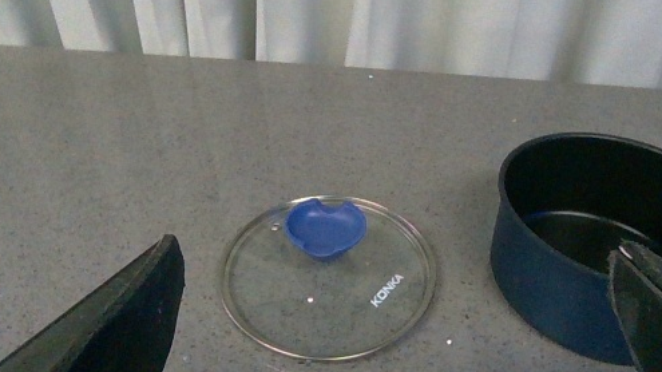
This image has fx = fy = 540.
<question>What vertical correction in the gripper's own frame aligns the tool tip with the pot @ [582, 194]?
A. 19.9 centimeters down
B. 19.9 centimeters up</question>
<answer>A.</answer>
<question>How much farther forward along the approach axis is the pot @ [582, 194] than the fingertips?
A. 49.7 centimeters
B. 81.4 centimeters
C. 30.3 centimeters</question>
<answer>C.</answer>
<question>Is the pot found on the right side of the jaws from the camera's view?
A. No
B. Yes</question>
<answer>B.</answer>
